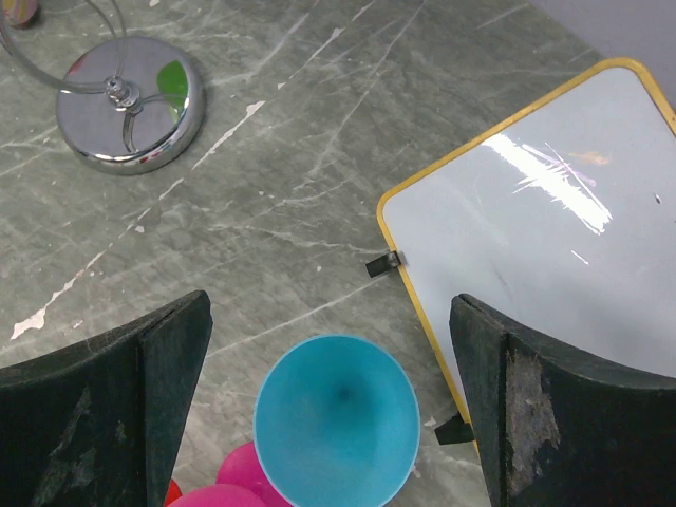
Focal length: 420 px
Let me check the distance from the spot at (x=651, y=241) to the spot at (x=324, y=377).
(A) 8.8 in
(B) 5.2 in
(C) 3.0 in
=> (A) 8.8 in
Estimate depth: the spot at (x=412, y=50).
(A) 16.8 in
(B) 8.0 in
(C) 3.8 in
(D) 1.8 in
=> (A) 16.8 in
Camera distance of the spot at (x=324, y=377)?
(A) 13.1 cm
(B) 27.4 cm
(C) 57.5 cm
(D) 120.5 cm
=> (B) 27.4 cm
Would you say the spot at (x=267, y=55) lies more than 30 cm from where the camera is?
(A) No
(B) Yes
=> (B) Yes
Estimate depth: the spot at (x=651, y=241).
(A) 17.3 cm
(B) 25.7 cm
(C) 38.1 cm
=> (B) 25.7 cm
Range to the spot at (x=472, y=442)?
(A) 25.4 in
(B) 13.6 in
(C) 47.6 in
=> (B) 13.6 in
